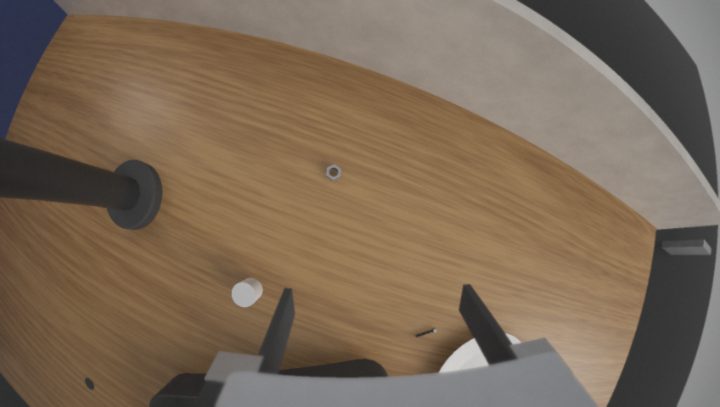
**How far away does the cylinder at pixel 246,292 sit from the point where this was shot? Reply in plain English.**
Roughly 28.5 centimeters.

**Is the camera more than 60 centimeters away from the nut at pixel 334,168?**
No.

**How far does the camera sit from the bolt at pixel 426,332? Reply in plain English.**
About 33.2 centimeters from the camera.

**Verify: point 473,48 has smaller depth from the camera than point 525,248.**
Yes.

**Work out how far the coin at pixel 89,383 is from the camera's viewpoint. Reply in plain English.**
26.2 centimeters from the camera.

